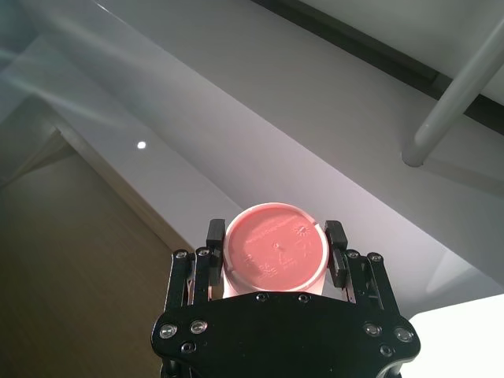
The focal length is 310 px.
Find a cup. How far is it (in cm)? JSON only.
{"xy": [275, 260], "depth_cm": 15.3}
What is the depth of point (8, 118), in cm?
164.9
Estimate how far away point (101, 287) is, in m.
1.21
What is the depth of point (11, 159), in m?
1.54
